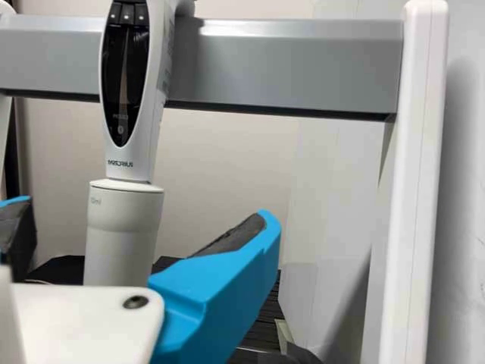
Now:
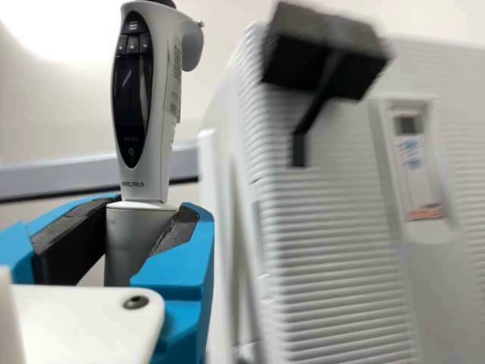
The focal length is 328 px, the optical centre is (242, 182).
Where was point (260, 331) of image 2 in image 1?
out of view
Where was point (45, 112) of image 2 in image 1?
out of view
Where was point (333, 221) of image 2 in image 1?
out of view
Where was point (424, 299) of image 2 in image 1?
out of view
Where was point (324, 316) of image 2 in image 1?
out of view
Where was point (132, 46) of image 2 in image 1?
moved
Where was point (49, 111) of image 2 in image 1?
out of view
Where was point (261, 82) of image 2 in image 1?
out of view
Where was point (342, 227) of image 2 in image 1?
out of view
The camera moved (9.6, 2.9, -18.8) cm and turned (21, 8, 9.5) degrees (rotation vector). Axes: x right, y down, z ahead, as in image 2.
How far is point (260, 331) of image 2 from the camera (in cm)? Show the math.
Same point in image 1: out of view, so can't triangulate
Depth ≈ 32.9 cm
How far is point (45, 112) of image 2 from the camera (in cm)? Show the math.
Same point in image 1: out of view, so can't triangulate
Depth ≈ 108.1 cm
